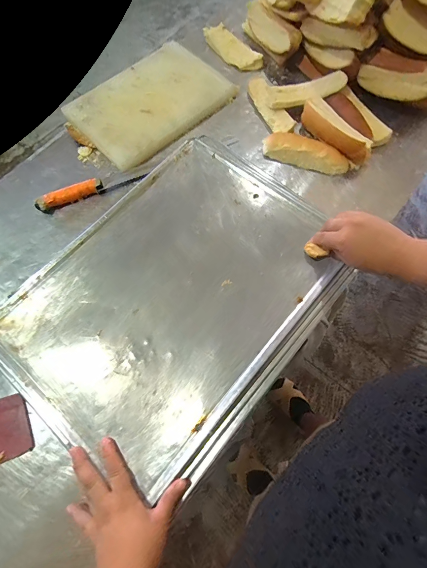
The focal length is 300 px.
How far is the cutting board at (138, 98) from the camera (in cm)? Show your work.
Opposite edges: (91, 142), (209, 64)
Physical span across the line of sight ≈ 29.1 cm
Span in pixels = √((209 − 91)² + (142 − 64)²) = 141 px
Depth = focal length × physical span / span in pixels = 300 × 29.1 / 141 = 61.9 cm
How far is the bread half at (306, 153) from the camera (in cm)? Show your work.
Opposite edges: (263, 141), (350, 166)
Physical span across the line of sight ≈ 16.7 cm
Span in pixels = √((350 − 263)² + (166 − 141)²) = 91 px
Depth = focal length × physical span / span in pixels = 300 × 16.7 / 91 = 55.1 cm
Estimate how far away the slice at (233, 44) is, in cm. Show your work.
Opposite edges: (204, 27), (259, 70)
Physical span across the line of sight ≈ 15.4 cm
Span in pixels = √((259 − 204)² + (70 − 27)²) = 70 px
Depth = focal length × physical span / span in pixels = 300 × 15.4 / 70 = 66.0 cm
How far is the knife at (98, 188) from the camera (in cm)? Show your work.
Opposite edges: (40, 211), (147, 173)
Physical span across the line of sight ≈ 20.6 cm
Span in pixels = √((147 − 40)² + (211 − 173)²) = 114 px
Depth = focal length × physical span / span in pixels = 300 × 20.6 / 114 = 54.2 cm
